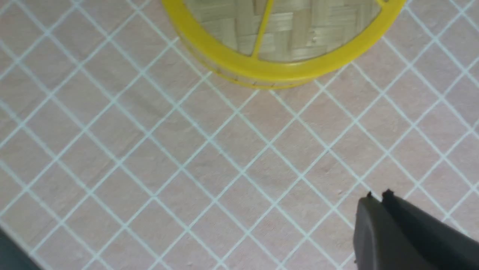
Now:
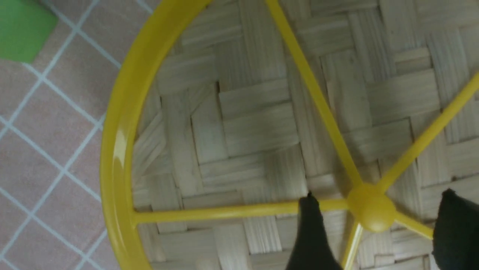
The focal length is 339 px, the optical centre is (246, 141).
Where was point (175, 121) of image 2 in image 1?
out of view
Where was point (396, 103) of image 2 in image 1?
out of view
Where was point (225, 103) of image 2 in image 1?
out of view
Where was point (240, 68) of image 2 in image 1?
out of view
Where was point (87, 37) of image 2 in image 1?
out of view
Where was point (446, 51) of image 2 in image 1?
out of view
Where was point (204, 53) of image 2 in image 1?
out of view
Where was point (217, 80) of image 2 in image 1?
out of view
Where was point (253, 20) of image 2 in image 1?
out of view
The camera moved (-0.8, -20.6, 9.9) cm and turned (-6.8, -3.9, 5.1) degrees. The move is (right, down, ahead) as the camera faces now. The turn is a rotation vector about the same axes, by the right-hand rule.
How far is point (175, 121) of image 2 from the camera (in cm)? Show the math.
In image 1: out of view, so can't triangulate
Depth by eye ≈ 20.9 cm
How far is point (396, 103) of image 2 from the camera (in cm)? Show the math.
In image 1: out of view, so can't triangulate
Depth by eye ≈ 20.3 cm
